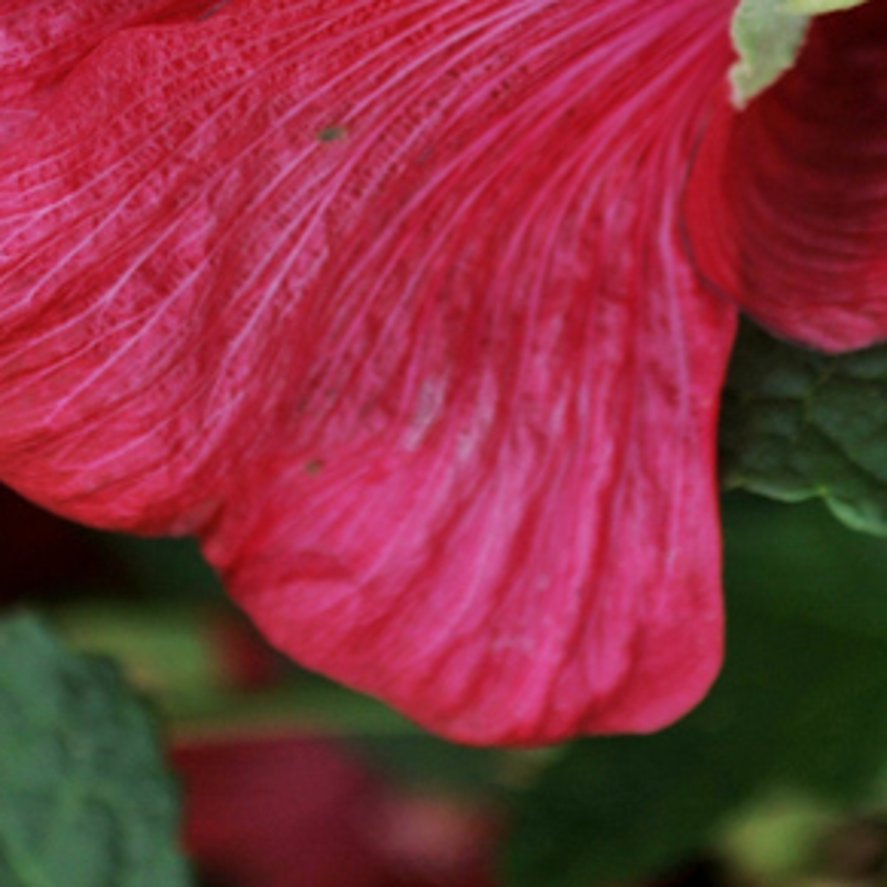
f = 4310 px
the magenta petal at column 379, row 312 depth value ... 26.1cm
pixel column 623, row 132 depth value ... 26.6cm
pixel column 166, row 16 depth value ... 24.8cm
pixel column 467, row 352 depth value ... 26.4cm
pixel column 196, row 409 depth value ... 25.7cm
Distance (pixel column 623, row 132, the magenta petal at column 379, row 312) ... 1.9cm
